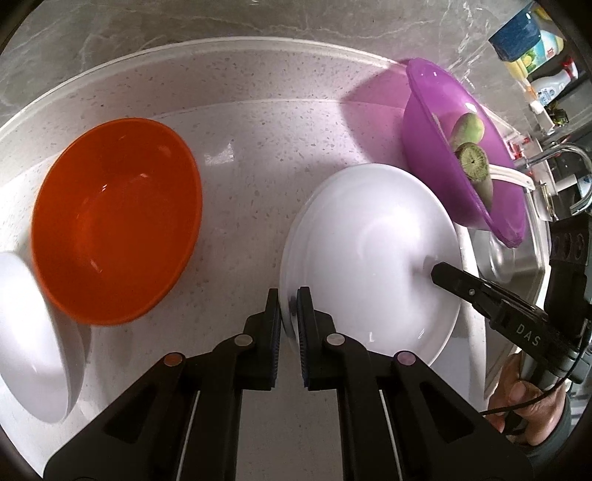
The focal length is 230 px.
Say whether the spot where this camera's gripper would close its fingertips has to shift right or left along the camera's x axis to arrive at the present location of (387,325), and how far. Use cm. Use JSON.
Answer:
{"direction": "right", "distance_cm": 7.0}

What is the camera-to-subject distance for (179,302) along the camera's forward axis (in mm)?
127

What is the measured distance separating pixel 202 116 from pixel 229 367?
197 millimetres

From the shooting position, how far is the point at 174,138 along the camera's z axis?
0.108 meters

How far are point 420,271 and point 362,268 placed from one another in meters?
0.053

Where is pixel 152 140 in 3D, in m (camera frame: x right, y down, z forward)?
(-0.088, -0.063, 0.115)

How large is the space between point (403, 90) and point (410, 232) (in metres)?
0.208

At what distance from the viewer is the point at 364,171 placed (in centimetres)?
14.0

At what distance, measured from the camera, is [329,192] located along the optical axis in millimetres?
141

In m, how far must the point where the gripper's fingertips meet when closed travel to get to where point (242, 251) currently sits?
0.046

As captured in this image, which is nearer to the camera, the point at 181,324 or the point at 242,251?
the point at 181,324

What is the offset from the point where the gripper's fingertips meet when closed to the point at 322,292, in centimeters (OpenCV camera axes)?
(2.1, 0.0, 1.7)

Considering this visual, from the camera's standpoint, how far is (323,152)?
194 millimetres

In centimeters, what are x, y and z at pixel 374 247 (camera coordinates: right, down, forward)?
(6.1, 0.6, 15.9)

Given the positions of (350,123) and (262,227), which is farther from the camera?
(350,123)

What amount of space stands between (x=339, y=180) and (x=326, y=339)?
0.097m

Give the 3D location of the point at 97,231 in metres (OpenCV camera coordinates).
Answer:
(-0.140, -0.006, 0.121)

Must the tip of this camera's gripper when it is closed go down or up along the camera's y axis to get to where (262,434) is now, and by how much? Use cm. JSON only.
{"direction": "down", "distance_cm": 9.1}

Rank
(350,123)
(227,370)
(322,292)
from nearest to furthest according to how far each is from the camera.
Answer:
(227,370), (322,292), (350,123)

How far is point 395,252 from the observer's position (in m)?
0.159

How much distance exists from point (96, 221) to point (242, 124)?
0.147m

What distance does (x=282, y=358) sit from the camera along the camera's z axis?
0.131 metres

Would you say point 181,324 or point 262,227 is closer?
point 181,324

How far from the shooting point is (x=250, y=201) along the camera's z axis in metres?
0.162

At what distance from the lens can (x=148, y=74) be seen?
10.5cm

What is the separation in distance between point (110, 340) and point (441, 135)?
280 mm

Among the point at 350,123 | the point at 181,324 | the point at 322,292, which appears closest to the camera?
the point at 181,324
